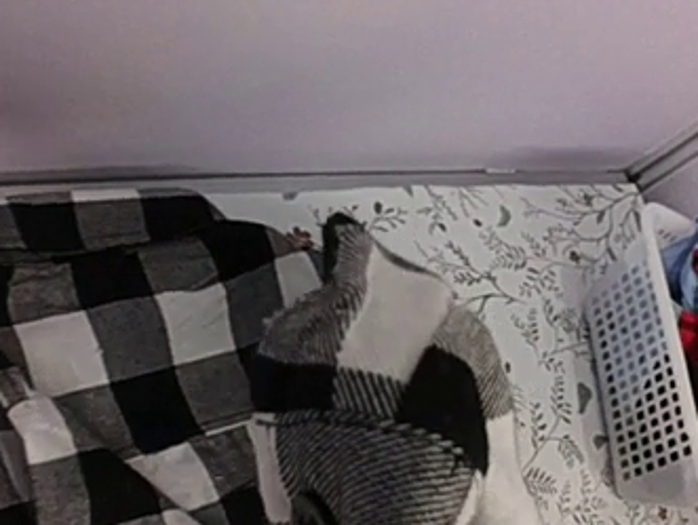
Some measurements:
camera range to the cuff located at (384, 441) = 8.8 cm.
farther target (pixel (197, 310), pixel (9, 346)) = Pixel (197, 310).
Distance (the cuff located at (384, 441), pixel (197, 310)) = 30.2 cm.
